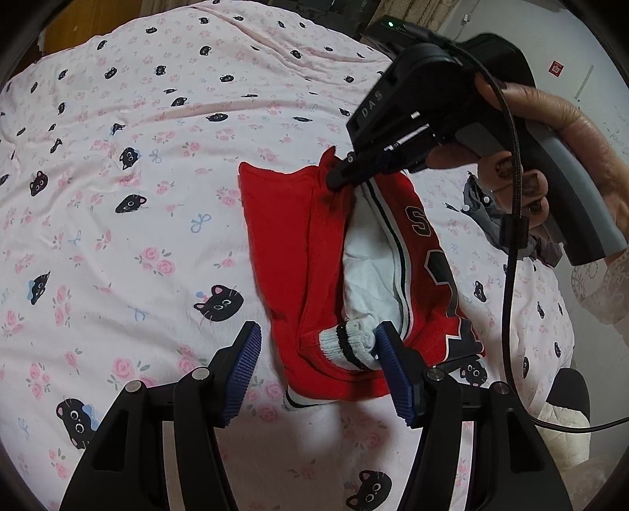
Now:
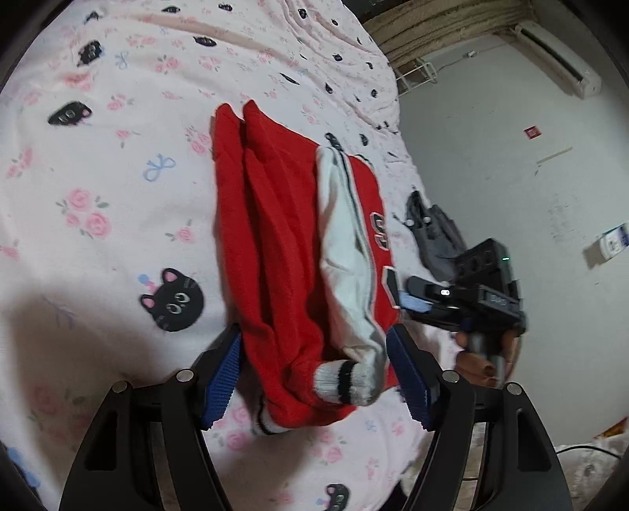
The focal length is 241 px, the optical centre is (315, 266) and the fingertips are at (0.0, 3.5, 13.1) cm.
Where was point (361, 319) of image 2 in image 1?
[370, 295]
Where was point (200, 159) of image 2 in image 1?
[230, 209]
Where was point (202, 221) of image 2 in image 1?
[239, 251]
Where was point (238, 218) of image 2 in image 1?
[261, 241]
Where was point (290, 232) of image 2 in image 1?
[302, 242]
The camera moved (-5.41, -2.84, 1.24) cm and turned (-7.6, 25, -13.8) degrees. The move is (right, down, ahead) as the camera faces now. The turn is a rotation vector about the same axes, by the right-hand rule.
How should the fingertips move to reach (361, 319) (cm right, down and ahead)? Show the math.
Match in image 1: (370, 295)
Lens distortion: small
Without the rotation = (370, 295) rotated by (7.6, -25, 13.8) degrees = (259, 262)
Shift in x = 259 - 361 = -102 px
Pixels from centre = 259 - 315 = -56 px
Depth = (focal length · move right - pixels from centre · move ahead) / shift = (241 · (-5.41) - (-56) · 1.24) / (-102) = (-1303.81 - (-69.44)) / (-102) = -1234.37 / (-102) = 12.1 cm
Right of the camera = (x - centre x) · depth / focal length = (361 - 315) · 12.1 / 241 = 2.3 cm
Down from the camera = (y - centre y) · depth / focal length = (319 - 266) · 12.1 / 241 = 2.7 cm
Offset = (right, down, depth) - fingertips = (2.3, 2.7, 12.1) - (0.0, 3.5, 13.1) = (2.3, -0.8, -1.0) cm
Would closing now pinch that exact spot? maybe
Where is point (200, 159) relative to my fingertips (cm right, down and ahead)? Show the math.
Match in image 1: (230, 209)
Lens distortion: too large to triangulate
Depth by eye ≈ 12.0 cm
Right of the camera ≈ -6.8 cm
Down from the camera ≈ -6.3 cm
Offset = (right, down, depth) - fingertips = (-6.8, -6.3, 12.0) - (0.0, 3.5, 13.1) = (-6.8, -9.8, -1.1) cm
Would closing now pinch that exact spot? no
